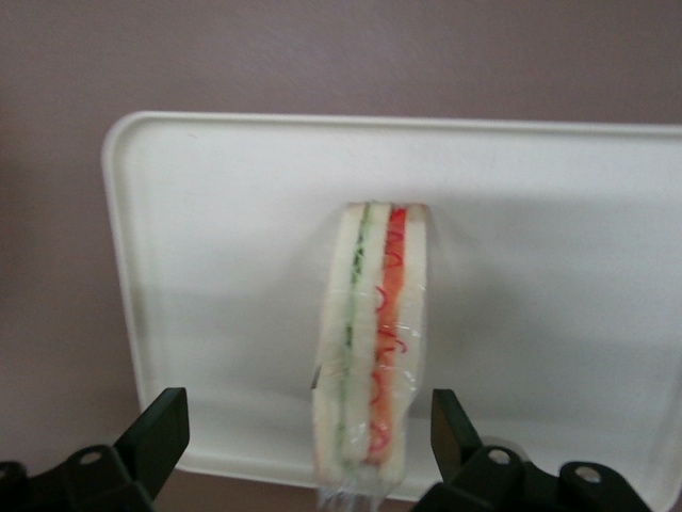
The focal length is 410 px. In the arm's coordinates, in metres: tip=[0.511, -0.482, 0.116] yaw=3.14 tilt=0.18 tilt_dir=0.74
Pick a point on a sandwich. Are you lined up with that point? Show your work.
Sandwich: at (371, 340)
Going straight down, the gripper lands at: (319, 374)
Error right in the image ≈ 0.022 m
Error up in the image ≈ 0.016 m
Image right, in the arm's axes = (cos(yaw), sin(yaw)) = (cos(3.14), sin(3.14)) = (-1.000, 0.002)
Image up, in the arm's axes = (-sin(yaw), cos(yaw)) = (-0.002, -1.000)
Move = error right × image right + error up × image up = 0.022 × (-1.000, 0.002) + 0.016 × (-0.002, -1.000) = (-0.022, -0.016) m
Goal = tip + move = (0.511, -0.482) + (-0.022, -0.016) = (0.489, -0.498) m
Distance to move = √((-0.022)² + (-0.016)²) = 0.027 m
Lined up (within 0.02 m)? 0.027 ≥ 0.02, so no
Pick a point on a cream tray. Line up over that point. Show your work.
Cream tray: at (213, 267)
Going straight down, the gripper lands at: (319, 374)
Error right in the image ≈ -0.089 m
Error up in the image ≈ 0.016 m
Image right, in the arm's axes = (cos(yaw), sin(yaw)) = (cos(3.14), sin(3.14)) = (-1.000, 0.002)
Image up, in the arm's axes = (-sin(yaw), cos(yaw)) = (-0.002, -1.000)
Move = error right × image right + error up × image up = -0.089 × (-1.000, 0.002) + 0.016 × (-0.002, -1.000) = (0.089, -0.016) m
Goal = tip + move = (0.511, -0.482) + (0.089, -0.016) = (0.600, -0.498) m
Distance to move = √(0.089² + (-0.016)²) = 0.090 m
Lined up before the move (within 0.02 m)? 0.090 ≥ 0.02, so no
